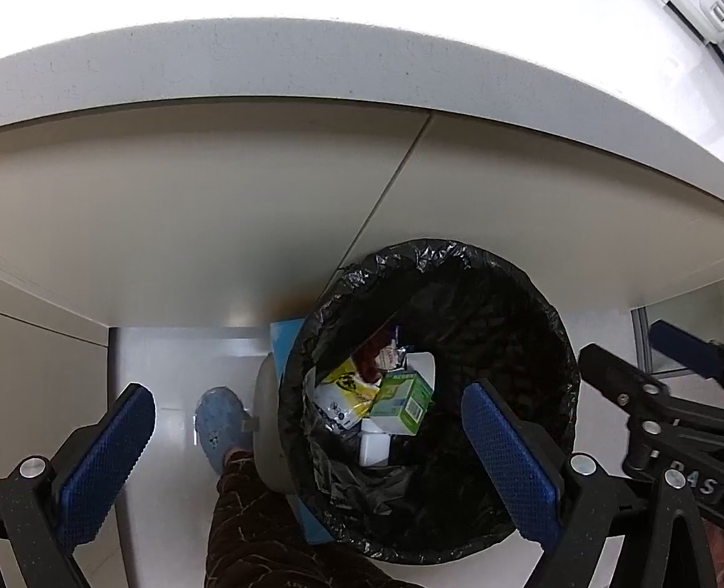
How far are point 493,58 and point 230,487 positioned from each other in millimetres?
765

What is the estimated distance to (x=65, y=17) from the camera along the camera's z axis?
7.4 cm

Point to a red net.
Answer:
(375,349)

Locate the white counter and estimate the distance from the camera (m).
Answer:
(285, 55), 0.106 m

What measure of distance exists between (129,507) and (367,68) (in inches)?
40.67

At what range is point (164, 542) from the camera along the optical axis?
72.4cm

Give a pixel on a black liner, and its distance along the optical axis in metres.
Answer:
(546, 324), 0.342 metres

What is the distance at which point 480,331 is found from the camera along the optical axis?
42.3 cm

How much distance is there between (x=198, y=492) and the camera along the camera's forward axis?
2.556 feet

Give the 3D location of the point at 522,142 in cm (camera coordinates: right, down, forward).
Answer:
(9.6, -8.6, 19.8)

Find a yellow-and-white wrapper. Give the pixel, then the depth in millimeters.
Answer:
(340, 391), 502 millimeters

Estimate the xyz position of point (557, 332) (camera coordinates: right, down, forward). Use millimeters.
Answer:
(191, 38, 336)

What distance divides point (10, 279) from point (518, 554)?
4.510ft

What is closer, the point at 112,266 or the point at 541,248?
the point at 112,266

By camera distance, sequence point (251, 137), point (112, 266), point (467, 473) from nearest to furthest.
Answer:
point (251, 137)
point (112, 266)
point (467, 473)

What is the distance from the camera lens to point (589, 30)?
14.2 centimetres

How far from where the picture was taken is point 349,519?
27.5cm

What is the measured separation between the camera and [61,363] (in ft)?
1.613

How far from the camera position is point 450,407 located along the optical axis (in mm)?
506

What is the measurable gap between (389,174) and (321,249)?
13.6cm

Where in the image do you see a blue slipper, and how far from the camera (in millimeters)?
(219, 426), 789 millimeters

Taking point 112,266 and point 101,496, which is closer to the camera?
point 101,496

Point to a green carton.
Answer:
[402,402]
